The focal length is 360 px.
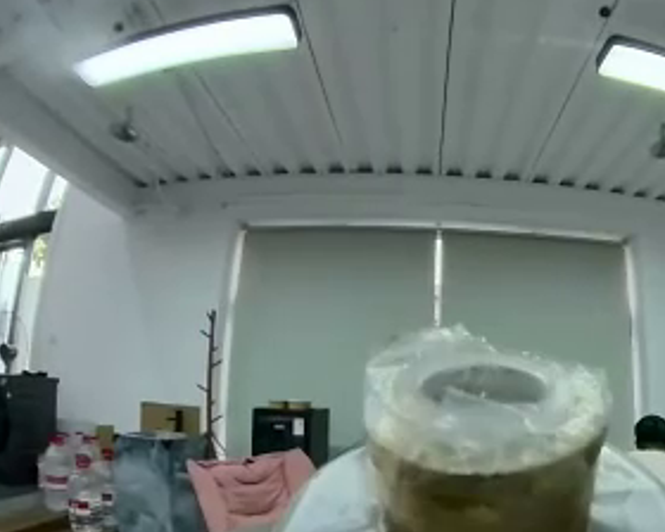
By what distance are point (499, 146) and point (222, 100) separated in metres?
1.93

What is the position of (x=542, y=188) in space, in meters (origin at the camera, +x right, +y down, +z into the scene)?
(1.722, -0.742, 2.748)

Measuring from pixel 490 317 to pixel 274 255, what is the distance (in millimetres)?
1991

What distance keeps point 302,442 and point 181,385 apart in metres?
1.43

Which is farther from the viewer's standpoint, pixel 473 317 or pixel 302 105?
pixel 473 317

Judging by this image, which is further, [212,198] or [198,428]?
[212,198]

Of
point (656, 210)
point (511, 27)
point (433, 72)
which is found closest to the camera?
point (511, 27)

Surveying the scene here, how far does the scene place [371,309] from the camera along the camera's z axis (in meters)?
3.05

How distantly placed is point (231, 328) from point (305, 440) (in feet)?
4.80

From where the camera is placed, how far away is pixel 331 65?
2.12 m

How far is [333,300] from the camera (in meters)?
3.16

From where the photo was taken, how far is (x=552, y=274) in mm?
2726

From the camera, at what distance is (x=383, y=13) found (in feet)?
5.60

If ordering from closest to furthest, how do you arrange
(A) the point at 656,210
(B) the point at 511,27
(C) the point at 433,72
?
1. (B) the point at 511,27
2. (C) the point at 433,72
3. (A) the point at 656,210

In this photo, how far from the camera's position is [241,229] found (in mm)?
3559

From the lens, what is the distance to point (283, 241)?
11.408ft

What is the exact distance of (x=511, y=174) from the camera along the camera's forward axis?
2.73 metres

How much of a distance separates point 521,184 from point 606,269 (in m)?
1.12

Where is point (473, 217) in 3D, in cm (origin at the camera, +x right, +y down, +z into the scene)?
(114.2, -44.3, 289.2)

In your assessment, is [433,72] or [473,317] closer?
[433,72]

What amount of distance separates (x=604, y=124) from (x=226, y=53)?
2218mm

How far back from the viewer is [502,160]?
2594 mm

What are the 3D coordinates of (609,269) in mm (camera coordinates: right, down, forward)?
(2421, -70, 2599)
